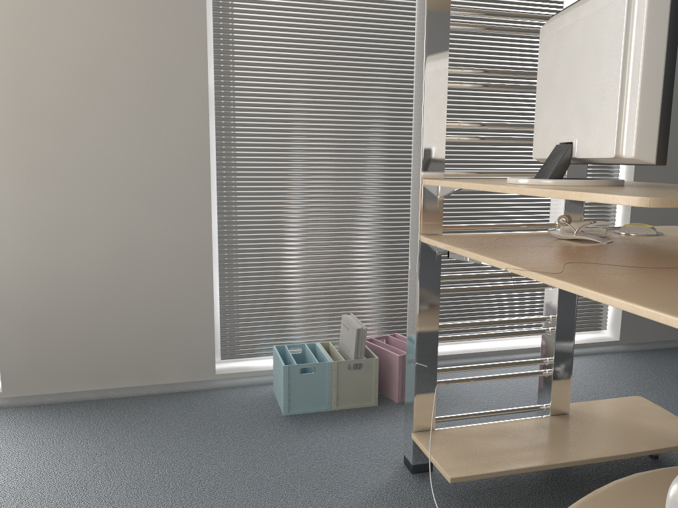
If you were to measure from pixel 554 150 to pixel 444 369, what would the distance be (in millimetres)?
759

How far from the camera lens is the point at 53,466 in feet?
5.92

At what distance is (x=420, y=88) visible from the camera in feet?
5.31

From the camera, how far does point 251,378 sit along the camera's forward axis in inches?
97.4

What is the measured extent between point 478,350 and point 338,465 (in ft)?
3.88

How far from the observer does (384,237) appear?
8.60 ft

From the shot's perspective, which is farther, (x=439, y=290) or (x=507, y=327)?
(x=507, y=327)

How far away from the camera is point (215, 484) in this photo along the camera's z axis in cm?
171

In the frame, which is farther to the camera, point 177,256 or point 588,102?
point 177,256

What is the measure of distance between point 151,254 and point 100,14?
899mm

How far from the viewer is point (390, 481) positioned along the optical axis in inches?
68.3

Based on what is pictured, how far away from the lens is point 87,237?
7.33ft

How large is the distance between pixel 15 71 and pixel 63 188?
17.2 inches

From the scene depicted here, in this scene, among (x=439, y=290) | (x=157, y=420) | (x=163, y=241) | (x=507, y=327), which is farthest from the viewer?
(x=507, y=327)

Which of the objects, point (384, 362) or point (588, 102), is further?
point (384, 362)

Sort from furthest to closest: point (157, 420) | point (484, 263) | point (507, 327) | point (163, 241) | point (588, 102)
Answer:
point (507, 327)
point (163, 241)
point (157, 420)
point (484, 263)
point (588, 102)

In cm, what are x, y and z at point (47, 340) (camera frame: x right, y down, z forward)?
(-112, 33, 225)

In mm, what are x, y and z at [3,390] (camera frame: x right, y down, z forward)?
(-1280, 522, 2241)

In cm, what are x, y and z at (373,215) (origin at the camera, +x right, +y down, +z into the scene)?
(15, -17, 259)

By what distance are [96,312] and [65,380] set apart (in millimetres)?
295

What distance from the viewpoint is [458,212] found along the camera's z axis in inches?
106

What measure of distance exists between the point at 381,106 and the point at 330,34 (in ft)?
1.21

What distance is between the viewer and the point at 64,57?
83.4 inches
